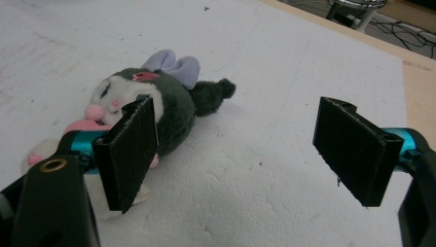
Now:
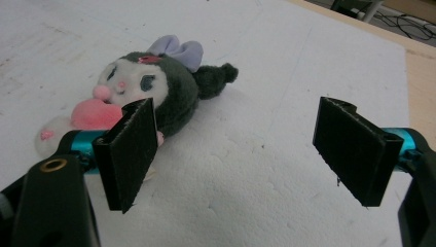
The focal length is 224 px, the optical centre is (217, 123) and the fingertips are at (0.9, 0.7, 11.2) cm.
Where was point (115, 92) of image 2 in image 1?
[108, 111]
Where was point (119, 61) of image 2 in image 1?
[113, 78]
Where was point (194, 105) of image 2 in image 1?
[191, 123]
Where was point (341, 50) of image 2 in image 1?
[339, 62]
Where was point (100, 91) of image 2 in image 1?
[92, 110]
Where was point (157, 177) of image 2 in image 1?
[152, 198]
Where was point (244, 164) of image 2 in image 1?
[241, 182]
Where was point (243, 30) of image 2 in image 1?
[240, 41]
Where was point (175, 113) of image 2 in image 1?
[170, 133]
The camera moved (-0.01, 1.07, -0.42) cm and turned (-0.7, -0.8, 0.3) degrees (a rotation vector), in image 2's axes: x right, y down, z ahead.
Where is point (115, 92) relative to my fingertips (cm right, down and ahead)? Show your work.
Match in image 1: (108, 111)
Lens distortion: small
Without the rotation = (108, 111) rotated by (0.7, 0.8, -0.3) degrees = (112, 109)
Shift in y = 109 - 92 = 17 px
Pixels from centre = 109 - 123 = -14 px
Depth = (focal length × move down - pixels from centre × move ahead) / shift = (224 × 1.07 - (-14) × (-0.42)) / 17 = (239.68 - 5.88) / 17 = 233.8 / 17 = 13.8 cm
Right of the camera = (x - centre x) × depth / focal length = (115 - 217) × 13.8 / 224 = -6.3 cm
Down from the camera = (y - centre y) × depth / focal length = (92 - 123) × 13.8 / 224 = -1.9 cm
From the fingertips = (right, down, depth) - fingertips = (-6.3, -1.9, 13.8) - (0.9, 0.7, 11.2) = (-7.2, -2.6, 2.6) cm
Between the fingers? no
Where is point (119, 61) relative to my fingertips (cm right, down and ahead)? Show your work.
Match in image 1: (113, 78)
Lens distortion: small
Without the rotation = (113, 78) rotated by (0.7, 0.8, -0.3) degrees = (116, 76)
Shift in y = 76 - 61 = 15 px
Pixels from centre = 76 - 123 = -47 px
Depth = (focal length × move down - pixels from centre × move ahead) / shift = (224 × 1.07 - (-47) × (-0.42)) / 15 = (239.68 - 19.74) / 15 = 219.94 / 15 = 14.7 cm
Right of the camera = (x - centre x) × depth / focal length = (119 - 217) × 14.7 / 224 = -6.4 cm
Down from the camera = (y - centre y) × depth / focal length = (61 - 123) × 14.7 / 224 = -4.1 cm
From the fingertips = (right, down, depth) - fingertips = (-6.4, -4.1, 14.7) - (0.9, 0.7, 11.2) = (-7.3, -4.8, 3.5) cm
Between the fingers? no
